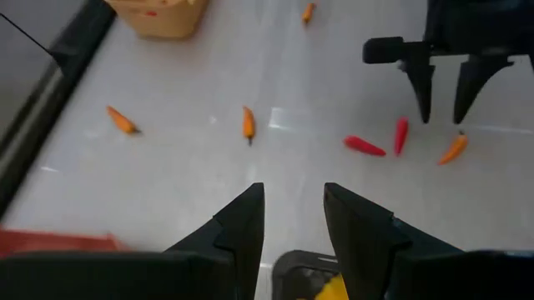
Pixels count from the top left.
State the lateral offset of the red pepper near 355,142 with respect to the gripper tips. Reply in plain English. About 10.5cm right.
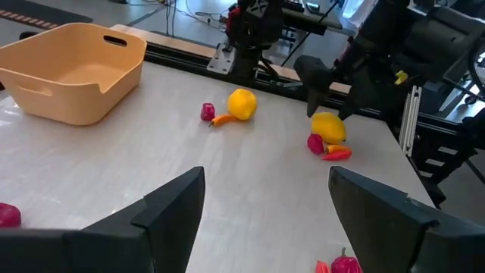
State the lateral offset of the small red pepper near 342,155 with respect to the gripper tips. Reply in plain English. About 16.0cm right.
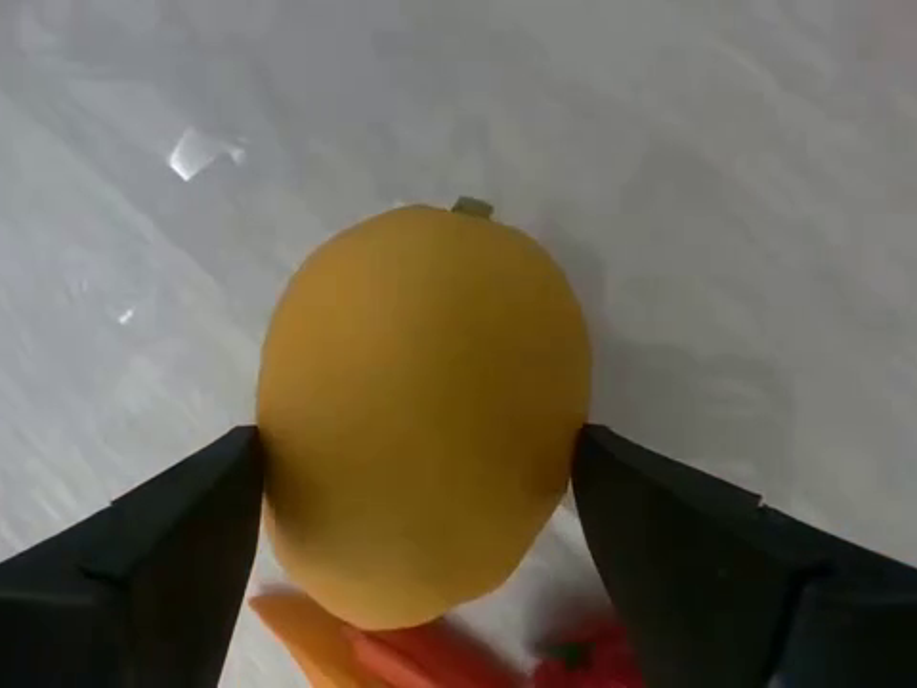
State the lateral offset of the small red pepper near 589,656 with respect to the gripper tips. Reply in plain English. About 3.5cm right.
